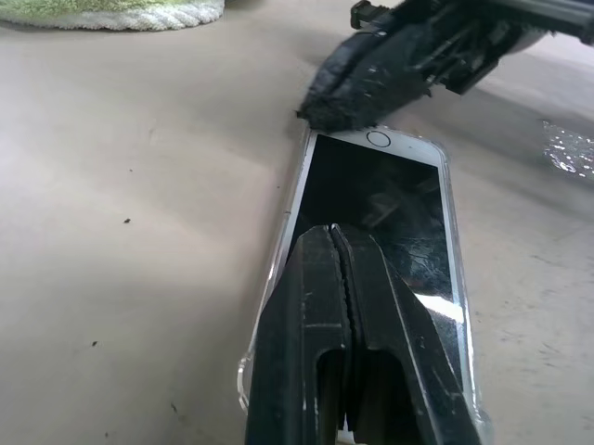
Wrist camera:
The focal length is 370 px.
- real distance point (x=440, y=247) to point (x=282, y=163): 6.3 centimetres
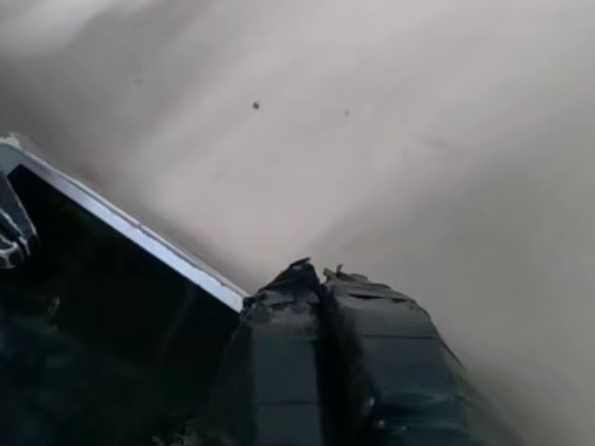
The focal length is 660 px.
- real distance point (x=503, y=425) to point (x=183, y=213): 8.7 centimetres
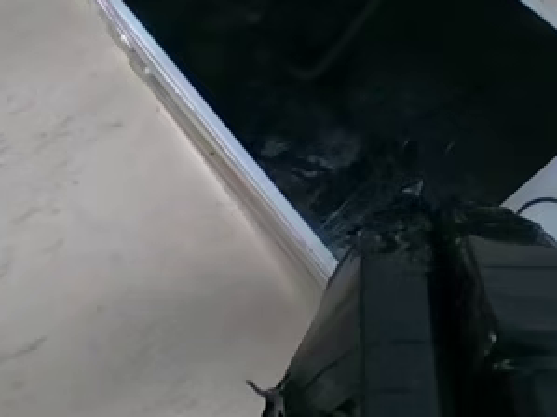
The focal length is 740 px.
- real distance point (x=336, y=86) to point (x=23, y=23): 6.4 centimetres
